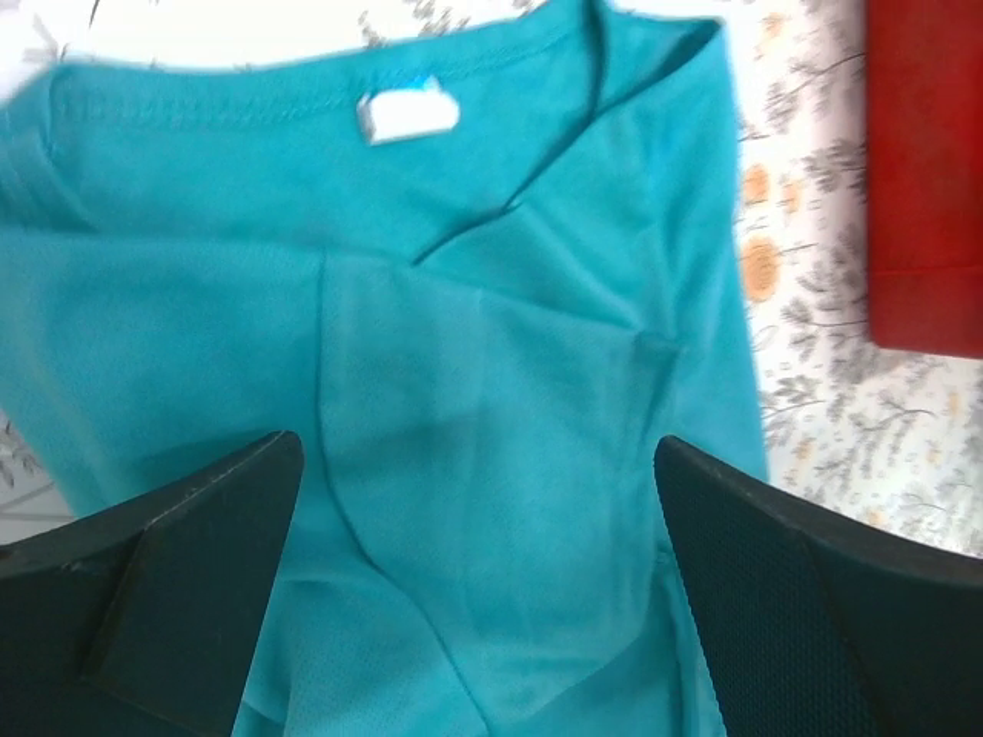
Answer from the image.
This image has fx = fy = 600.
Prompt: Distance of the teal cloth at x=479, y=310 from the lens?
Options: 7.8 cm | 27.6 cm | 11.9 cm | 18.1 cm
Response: 18.1 cm

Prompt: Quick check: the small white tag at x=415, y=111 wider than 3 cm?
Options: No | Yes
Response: No

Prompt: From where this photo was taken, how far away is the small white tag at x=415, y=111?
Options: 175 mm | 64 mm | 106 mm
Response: 175 mm

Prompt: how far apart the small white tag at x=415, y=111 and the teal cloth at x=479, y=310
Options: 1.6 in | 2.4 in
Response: 2.4 in

